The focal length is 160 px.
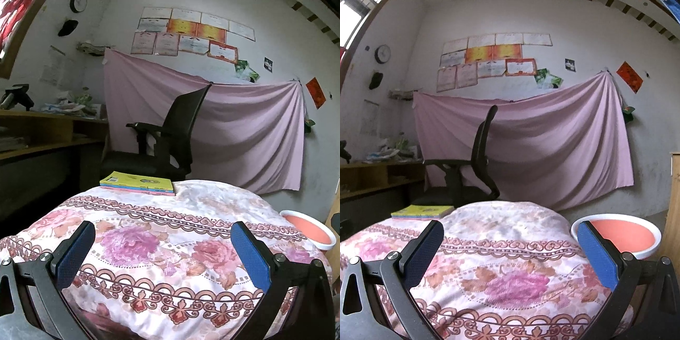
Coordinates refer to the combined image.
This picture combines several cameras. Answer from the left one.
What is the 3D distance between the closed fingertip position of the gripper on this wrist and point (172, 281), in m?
0.093

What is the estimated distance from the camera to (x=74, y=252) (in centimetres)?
7.2

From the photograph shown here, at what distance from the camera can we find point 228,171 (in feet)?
4.140

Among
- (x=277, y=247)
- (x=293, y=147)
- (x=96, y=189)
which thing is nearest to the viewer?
(x=277, y=247)

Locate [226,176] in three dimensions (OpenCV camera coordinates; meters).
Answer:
(0.466, 0.050, 1.268)

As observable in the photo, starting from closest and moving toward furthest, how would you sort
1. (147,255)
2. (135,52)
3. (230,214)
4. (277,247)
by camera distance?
(147,255) < (277,247) < (230,214) < (135,52)

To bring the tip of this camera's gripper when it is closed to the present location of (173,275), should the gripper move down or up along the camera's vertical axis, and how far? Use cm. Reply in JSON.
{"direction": "down", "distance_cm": 8.6}

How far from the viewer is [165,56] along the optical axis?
1.118 metres

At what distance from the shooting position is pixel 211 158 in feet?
4.068

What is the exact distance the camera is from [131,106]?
1119mm

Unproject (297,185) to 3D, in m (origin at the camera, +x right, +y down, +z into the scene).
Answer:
(1.256, 0.138, 1.211)

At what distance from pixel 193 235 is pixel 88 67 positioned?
1530 mm

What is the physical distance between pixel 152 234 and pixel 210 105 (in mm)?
1139

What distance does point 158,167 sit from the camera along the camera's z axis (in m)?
0.686

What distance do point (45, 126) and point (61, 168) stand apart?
1.701ft

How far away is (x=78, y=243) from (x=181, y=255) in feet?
0.516

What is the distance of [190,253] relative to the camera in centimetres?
20.7

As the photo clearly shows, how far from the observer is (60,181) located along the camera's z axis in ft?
3.537

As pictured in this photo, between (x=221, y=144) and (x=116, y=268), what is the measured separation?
3.917ft

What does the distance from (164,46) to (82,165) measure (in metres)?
1.276

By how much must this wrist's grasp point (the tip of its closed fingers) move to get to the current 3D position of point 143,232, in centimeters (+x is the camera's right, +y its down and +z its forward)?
(-3.4, 5.7, 10.5)

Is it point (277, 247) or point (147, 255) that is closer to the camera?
point (147, 255)

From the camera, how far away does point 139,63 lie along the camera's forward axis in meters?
1.057

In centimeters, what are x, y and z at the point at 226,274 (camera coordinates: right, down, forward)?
(7.6, 13.3, 16.6)

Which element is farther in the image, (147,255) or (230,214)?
(230,214)

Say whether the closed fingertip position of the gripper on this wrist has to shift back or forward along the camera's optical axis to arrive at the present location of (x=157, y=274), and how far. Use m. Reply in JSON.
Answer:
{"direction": "forward", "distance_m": 0.033}

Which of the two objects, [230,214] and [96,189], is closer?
[230,214]
